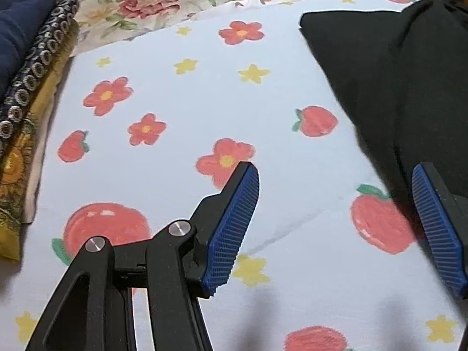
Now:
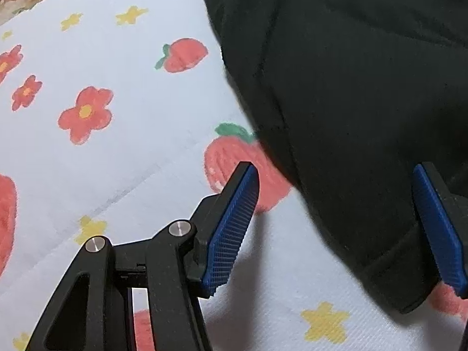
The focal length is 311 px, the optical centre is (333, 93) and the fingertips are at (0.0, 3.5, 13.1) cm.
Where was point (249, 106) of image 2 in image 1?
[383, 171]
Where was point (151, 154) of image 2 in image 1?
[303, 205]
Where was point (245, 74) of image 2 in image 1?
[378, 145]
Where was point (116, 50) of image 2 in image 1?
[246, 106]
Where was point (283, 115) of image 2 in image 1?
[406, 179]
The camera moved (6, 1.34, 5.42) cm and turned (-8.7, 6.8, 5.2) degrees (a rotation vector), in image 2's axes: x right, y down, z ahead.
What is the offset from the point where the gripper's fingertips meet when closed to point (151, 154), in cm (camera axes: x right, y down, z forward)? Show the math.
In image 1: (303, 205)
Lens distortion: too large to triangulate
Depth by eye ≈ 14.3 cm
Right of the camera ≈ -9.7 cm
Down from the camera ≈ 3.3 cm
Offset = (right, down, depth) − fingertips = (-9.7, 3.3, 14.3) − (0.0, 3.5, 13.1) = (-9.7, -0.2, 1.2) cm
Between the fingers? no
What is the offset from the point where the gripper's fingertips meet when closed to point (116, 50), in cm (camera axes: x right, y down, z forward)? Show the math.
In image 1: (246, 106)
Lens distortion: too large to triangulate
Depth by eye ≈ 19.1 cm
Right of the camera ≈ -16.4 cm
Down from the camera ≈ -3.3 cm
Offset = (right, down, depth) − fingertips = (-16.4, -3.3, 19.1) − (0.0, 3.5, 13.1) = (-16.4, -6.8, 6.0) cm
Between the fingers? no
